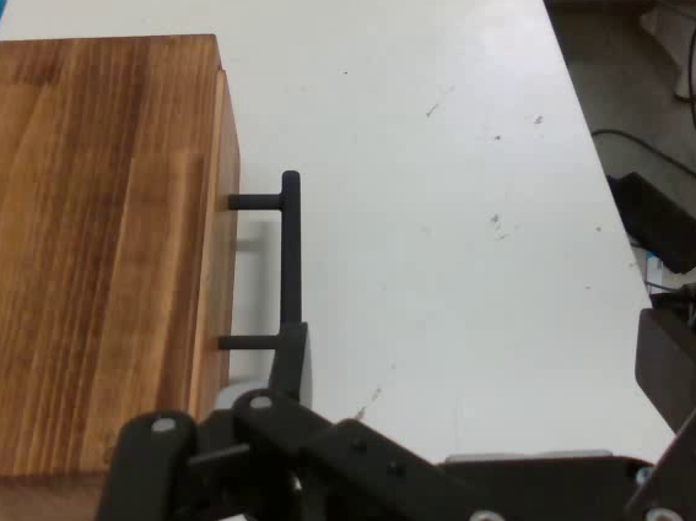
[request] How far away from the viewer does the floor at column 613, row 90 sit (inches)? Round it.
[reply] approximately 62 inches
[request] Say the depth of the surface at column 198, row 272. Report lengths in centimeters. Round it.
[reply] approximately 45 centimeters
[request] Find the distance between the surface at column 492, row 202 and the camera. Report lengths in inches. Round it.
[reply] approximately 26 inches
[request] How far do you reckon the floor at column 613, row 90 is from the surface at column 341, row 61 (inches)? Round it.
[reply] approximately 40 inches
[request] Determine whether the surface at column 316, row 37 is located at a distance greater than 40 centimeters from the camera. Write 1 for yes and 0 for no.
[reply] 1
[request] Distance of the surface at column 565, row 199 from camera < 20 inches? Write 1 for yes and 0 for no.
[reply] 0
